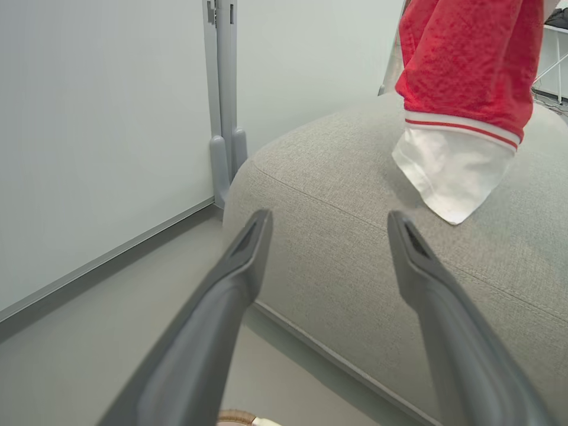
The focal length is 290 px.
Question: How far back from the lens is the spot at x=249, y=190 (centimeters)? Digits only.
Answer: 41.3

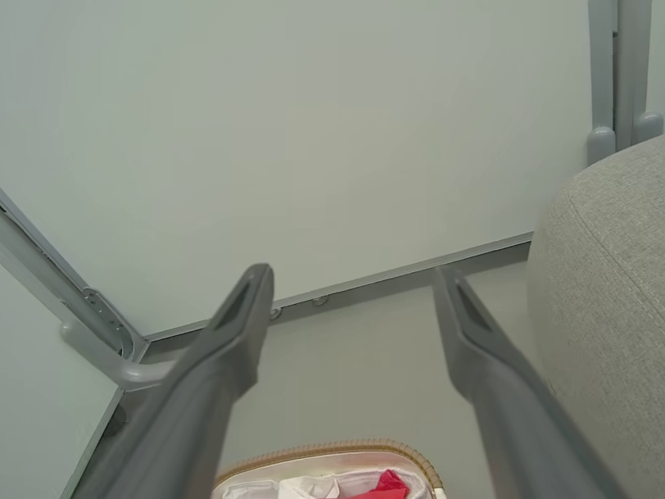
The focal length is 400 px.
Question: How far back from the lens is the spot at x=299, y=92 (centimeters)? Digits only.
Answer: 58.8

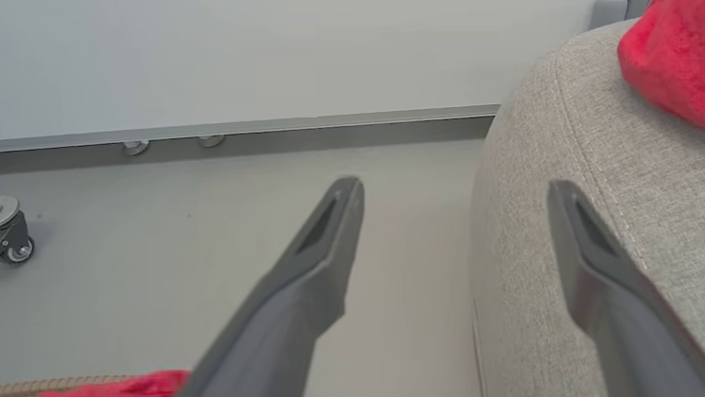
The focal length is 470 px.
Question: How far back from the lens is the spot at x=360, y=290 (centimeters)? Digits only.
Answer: 54.9

